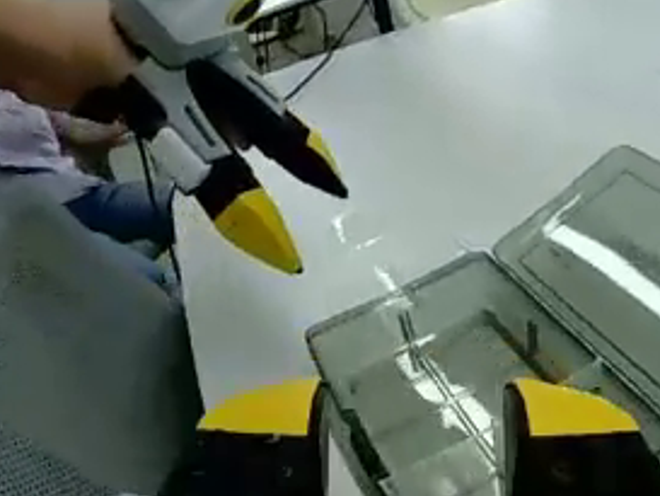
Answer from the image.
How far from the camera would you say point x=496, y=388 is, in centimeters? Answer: 27.1 cm
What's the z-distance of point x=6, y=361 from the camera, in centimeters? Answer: 24.0 cm
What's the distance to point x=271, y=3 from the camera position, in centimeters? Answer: 81.5 cm
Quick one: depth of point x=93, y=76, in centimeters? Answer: 25.1 cm
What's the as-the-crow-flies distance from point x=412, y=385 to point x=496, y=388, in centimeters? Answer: 4.9 cm
